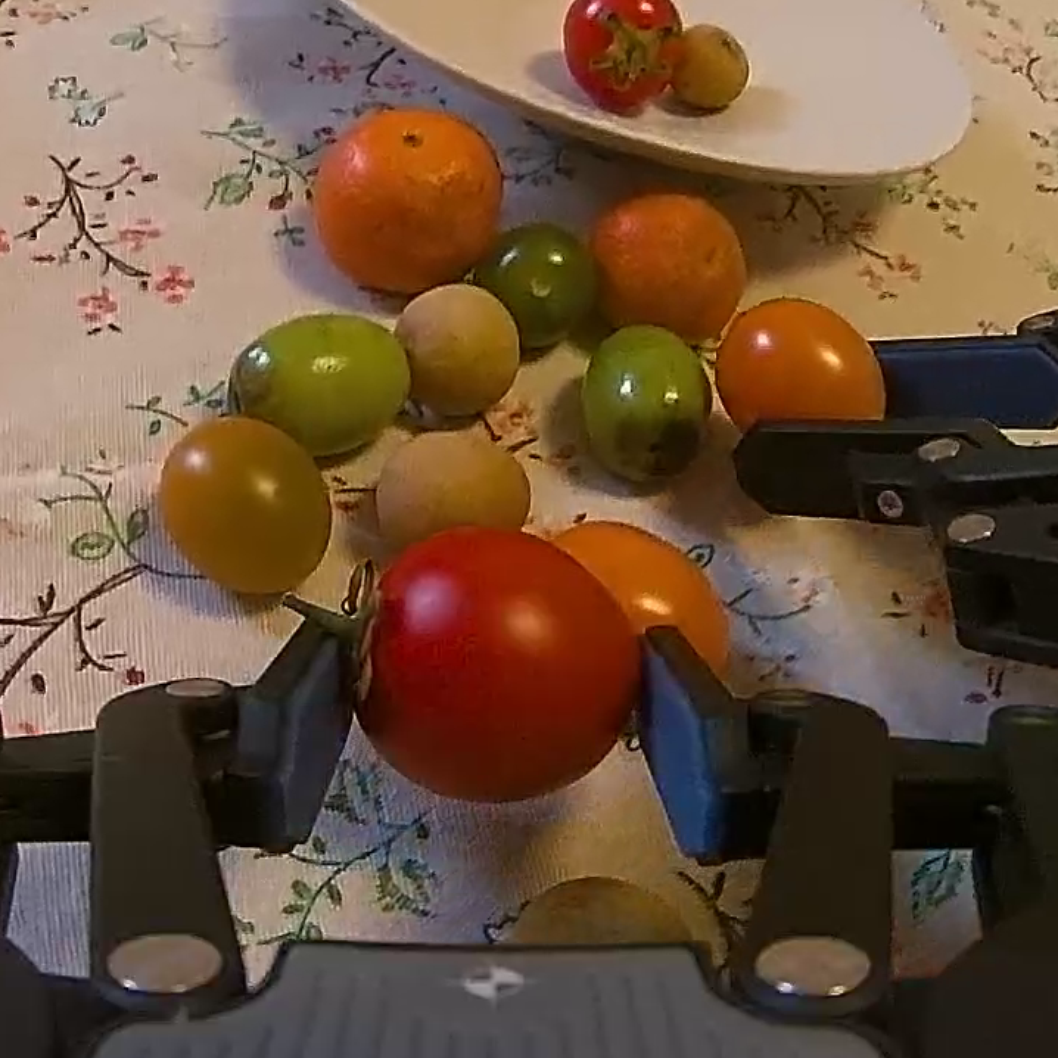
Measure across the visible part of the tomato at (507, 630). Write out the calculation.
Actual span: about 3.6 cm
Edge pixels: (484, 801), (521, 532)
Span in the image = sqrt((521 - 484)^2 + (801 - 532)^2) = 272 px
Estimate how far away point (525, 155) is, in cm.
29.7
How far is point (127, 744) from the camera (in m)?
0.09
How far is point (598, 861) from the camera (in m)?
0.17
